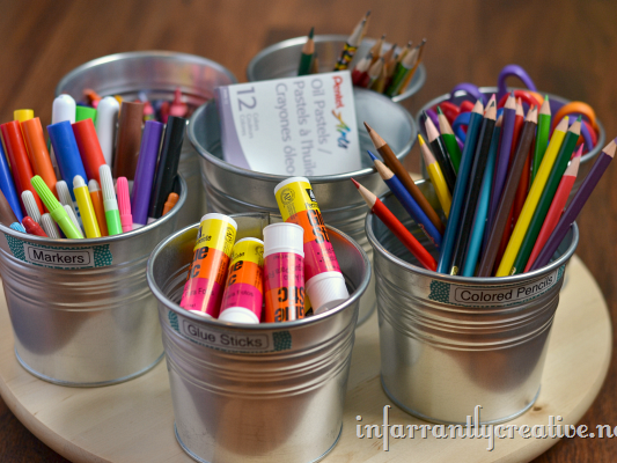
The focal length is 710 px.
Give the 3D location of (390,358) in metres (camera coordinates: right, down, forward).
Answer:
(0.06, 0.09, 0.48)

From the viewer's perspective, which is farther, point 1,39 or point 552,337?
point 1,39

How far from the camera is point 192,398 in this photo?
41 centimetres

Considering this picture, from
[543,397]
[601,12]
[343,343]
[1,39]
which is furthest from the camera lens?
[601,12]

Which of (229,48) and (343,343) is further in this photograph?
(229,48)

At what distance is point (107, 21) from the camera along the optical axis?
106 centimetres

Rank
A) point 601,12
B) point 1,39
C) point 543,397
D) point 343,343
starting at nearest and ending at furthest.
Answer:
point 343,343 < point 543,397 < point 1,39 < point 601,12

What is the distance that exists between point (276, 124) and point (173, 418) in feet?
0.76

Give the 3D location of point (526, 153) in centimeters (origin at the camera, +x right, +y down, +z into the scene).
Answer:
(13, -5, 44)

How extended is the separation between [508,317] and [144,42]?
78cm

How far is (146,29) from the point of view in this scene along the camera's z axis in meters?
1.06

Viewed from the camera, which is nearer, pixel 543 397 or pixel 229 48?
pixel 543 397

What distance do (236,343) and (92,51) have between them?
0.74 metres

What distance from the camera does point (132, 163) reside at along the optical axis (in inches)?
20.2

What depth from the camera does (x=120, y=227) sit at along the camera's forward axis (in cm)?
46

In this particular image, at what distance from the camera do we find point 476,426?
18.2 inches

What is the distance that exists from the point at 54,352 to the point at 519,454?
0.31m

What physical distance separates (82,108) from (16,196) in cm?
8

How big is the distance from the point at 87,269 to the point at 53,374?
0.33 feet

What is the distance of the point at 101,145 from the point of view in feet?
1.70

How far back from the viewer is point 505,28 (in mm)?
1126

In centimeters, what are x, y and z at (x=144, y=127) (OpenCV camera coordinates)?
(-12, -7, 51)

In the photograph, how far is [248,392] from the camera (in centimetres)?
39
